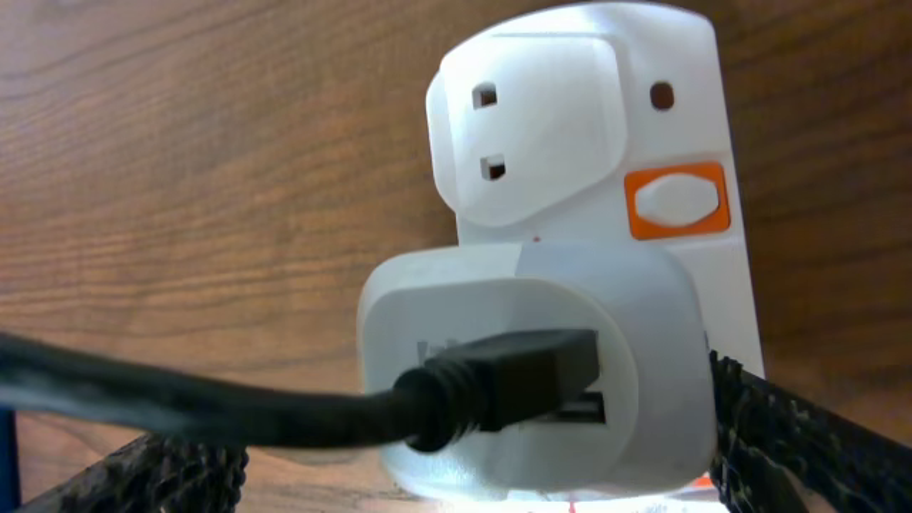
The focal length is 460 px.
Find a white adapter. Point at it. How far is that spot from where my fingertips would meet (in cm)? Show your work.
Where the fingertips would meet: pixel (450, 424), depth ~ 9.5 cm
White adapter: pixel (577, 123), depth ~ 10.5 cm
Forward = object depth - fingertip depth = 10.5 - 9.5 = 1.0 cm
Right of the fingertips ~ 2.9 cm
Down from the fingertips ~ -6.5 cm
Total distance = sqrt(forward**2 + right**2 + down**2) = sqrt(1.0**2 + 2.9**2 + (-6.5)**2) = 7.2 cm
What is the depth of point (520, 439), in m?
0.08
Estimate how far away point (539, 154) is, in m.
0.11
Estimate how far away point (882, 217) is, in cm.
10.5
